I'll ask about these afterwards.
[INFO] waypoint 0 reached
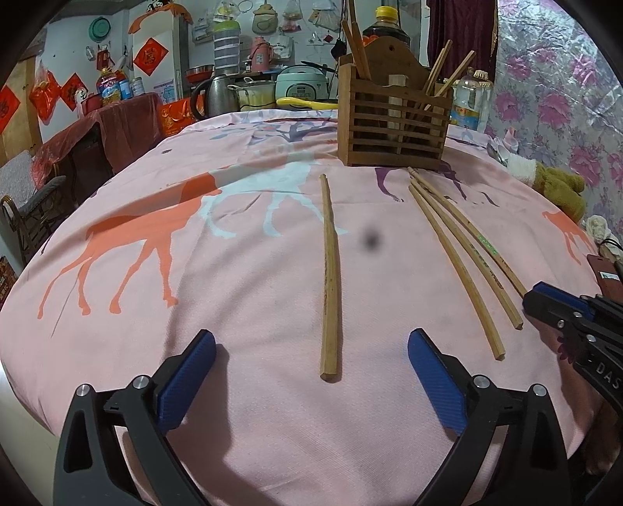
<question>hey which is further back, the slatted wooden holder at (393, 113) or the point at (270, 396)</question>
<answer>the slatted wooden holder at (393, 113)</answer>
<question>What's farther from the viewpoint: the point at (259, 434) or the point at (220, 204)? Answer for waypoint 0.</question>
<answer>the point at (220, 204)</answer>
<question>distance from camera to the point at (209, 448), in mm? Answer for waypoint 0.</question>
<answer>71 mm</answer>
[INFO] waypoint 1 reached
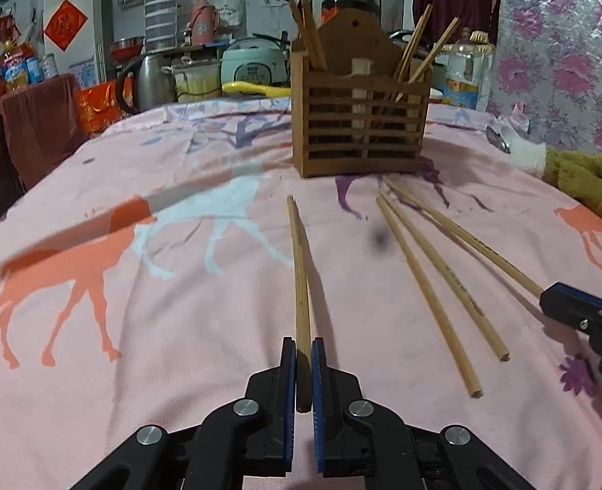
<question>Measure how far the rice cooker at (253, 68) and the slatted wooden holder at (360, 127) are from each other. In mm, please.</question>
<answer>706 mm</answer>
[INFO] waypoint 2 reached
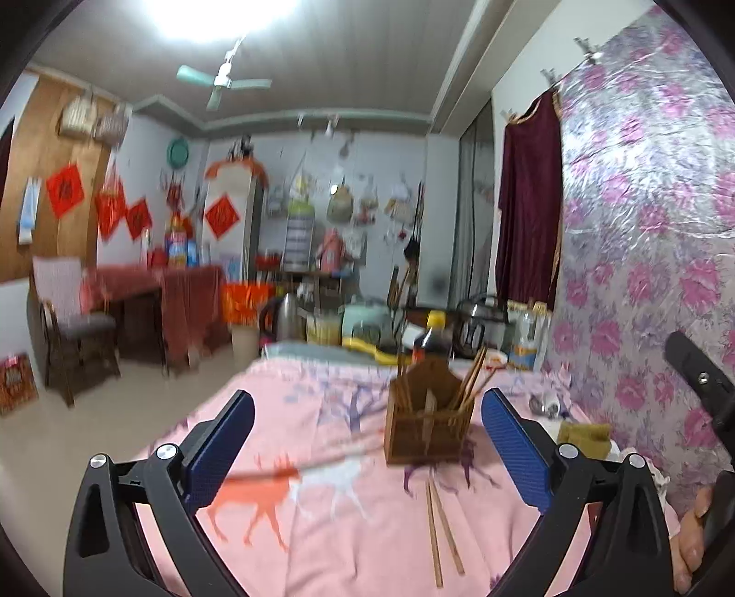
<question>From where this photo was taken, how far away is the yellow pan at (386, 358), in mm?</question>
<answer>958 mm</answer>
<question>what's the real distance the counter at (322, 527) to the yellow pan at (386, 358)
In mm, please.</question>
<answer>680 mm</answer>
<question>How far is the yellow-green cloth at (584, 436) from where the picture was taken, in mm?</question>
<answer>418 mm</answer>
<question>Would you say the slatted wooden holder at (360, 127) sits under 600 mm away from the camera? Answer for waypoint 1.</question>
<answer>yes</answer>
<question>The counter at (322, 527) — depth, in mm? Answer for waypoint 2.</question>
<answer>304 mm</answer>
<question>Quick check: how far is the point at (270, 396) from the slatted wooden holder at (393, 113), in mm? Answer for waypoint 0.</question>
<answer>308 mm</answer>
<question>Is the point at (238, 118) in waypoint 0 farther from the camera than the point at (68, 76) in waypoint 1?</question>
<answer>no</answer>
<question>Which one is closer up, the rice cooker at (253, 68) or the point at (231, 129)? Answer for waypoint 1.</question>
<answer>the point at (231, 129)</answer>
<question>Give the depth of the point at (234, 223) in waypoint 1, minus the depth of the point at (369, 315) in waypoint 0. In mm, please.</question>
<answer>127 mm</answer>
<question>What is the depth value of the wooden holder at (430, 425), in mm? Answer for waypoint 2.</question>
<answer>456 mm</answer>
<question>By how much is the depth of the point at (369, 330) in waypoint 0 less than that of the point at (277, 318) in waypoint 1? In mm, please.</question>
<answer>53 mm</answer>
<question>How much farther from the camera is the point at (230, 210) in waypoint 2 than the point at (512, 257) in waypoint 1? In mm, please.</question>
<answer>2095 mm</answer>
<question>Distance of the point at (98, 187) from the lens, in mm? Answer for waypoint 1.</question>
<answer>326 mm</answer>
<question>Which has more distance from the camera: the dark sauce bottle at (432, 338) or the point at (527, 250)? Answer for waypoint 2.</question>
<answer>the point at (527, 250)</answer>
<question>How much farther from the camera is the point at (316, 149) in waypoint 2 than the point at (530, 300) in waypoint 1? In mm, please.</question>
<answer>2345 mm</answer>
